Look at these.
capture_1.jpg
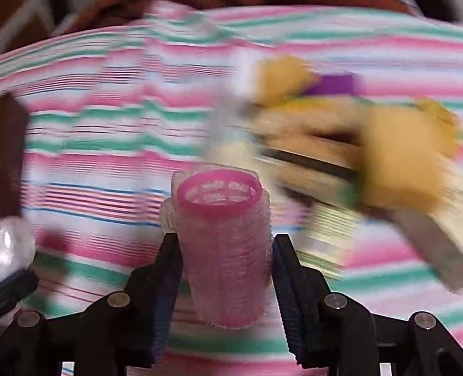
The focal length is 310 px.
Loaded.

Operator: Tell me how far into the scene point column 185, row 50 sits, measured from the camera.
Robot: About 376 mm.
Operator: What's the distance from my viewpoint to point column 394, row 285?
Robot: About 216 mm.
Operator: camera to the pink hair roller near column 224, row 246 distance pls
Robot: About 109 mm.
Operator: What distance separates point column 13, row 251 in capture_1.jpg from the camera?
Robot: About 150 mm.
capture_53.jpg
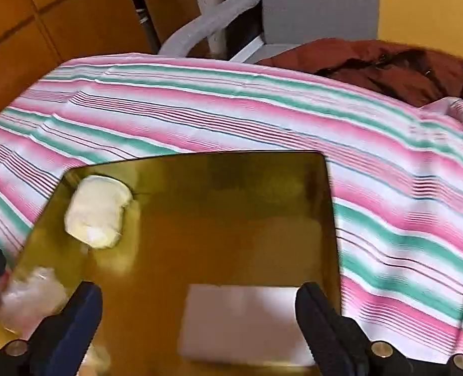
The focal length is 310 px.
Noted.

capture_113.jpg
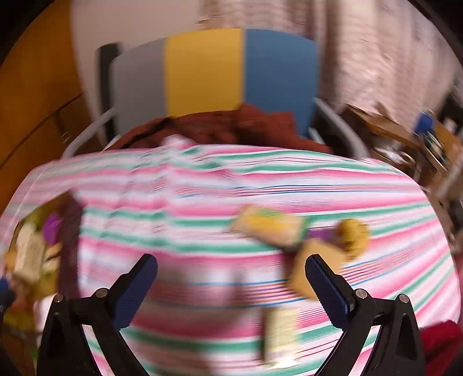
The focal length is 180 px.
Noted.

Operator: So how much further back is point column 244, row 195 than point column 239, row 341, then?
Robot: About 142 mm.
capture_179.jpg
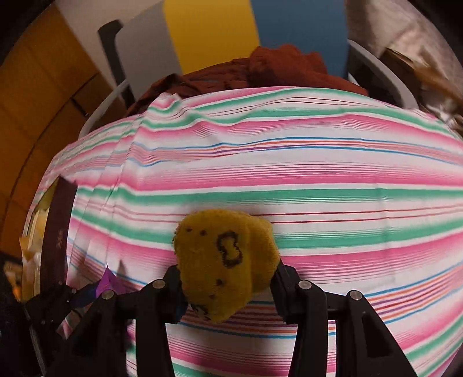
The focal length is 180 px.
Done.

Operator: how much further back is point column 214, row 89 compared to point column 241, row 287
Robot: About 428 mm.
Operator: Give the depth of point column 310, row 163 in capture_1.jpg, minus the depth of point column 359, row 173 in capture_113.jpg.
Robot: -119 mm.
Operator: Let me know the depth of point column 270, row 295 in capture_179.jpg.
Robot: About 131 mm.
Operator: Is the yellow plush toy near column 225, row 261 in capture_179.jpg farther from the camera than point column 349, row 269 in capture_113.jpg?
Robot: No.
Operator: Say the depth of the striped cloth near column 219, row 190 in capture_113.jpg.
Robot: About 309 mm.
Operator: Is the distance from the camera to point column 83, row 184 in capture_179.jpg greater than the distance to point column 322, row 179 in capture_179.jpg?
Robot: Yes.
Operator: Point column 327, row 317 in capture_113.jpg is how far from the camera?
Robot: About 172 mm.
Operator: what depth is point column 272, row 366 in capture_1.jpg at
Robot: About 202 mm.
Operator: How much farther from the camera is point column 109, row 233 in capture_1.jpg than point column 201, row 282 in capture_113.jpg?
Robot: 56 mm.
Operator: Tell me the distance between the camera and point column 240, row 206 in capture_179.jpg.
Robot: About 173 mm.
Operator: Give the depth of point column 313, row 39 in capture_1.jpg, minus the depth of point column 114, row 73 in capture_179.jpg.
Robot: -396 mm.
